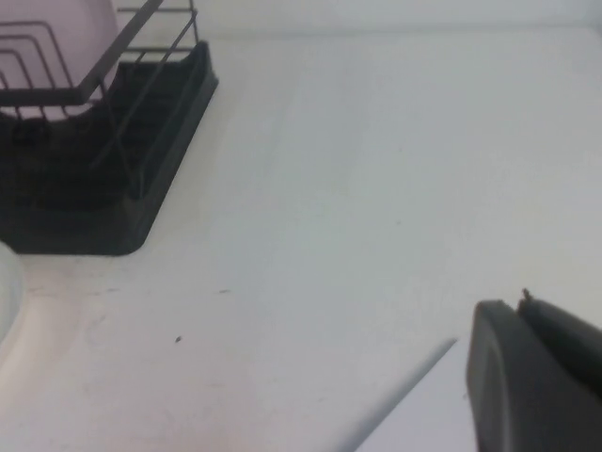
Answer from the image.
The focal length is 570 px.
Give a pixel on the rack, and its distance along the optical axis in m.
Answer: [142, 188], 0.446 m
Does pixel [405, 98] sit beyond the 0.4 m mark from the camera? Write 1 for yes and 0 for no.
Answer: 1
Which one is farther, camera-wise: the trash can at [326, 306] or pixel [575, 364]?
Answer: This photo doesn't show any trash can.
